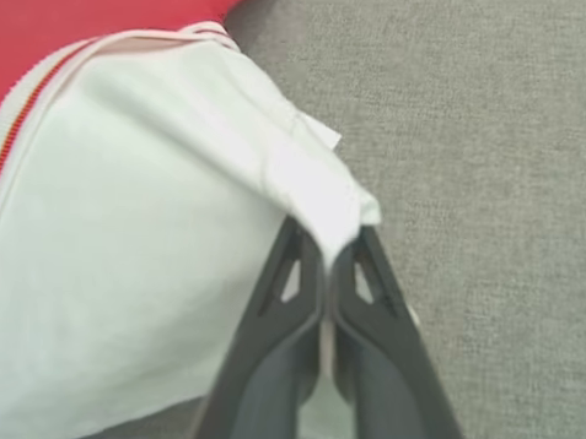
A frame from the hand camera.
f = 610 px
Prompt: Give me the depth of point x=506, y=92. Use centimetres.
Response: 22.3 cm or so.

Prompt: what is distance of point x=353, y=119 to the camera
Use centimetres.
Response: Maybe 22.3 cm.

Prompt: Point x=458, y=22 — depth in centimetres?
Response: Depth: 25.4 cm.

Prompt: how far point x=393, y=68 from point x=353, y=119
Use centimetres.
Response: I'd say 3.4 cm.

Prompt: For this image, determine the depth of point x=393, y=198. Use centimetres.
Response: About 19.9 cm.

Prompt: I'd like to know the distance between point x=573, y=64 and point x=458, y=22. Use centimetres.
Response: approx 5.2 cm

